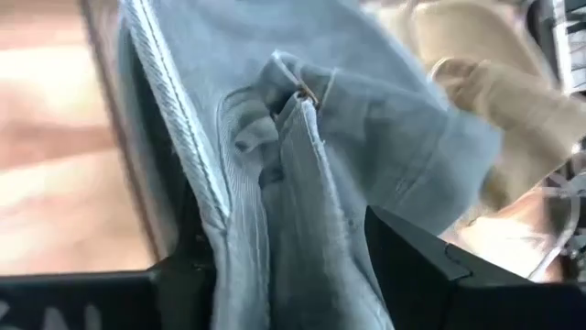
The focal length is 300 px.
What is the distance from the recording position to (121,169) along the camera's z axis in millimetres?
175

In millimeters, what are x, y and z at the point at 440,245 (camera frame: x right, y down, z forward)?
(36, 19, 73)

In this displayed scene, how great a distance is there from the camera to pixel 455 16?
0.281 m

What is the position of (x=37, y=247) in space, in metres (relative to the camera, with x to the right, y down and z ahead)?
(-0.134, 0.042, 0.152)

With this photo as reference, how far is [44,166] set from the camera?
15.6 centimetres

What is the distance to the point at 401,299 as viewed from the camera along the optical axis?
0.079 meters

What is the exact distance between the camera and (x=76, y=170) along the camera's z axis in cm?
16.3

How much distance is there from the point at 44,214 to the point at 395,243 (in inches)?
6.92

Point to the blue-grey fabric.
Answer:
(311, 183)

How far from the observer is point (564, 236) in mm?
520

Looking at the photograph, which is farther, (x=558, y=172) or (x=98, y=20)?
(x=558, y=172)

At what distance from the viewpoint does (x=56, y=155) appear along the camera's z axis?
15.8cm

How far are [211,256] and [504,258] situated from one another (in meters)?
0.491

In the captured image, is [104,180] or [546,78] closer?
[104,180]

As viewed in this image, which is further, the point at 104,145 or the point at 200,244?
the point at 104,145

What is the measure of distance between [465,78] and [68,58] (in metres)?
0.301

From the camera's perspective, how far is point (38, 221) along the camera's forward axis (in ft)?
0.503
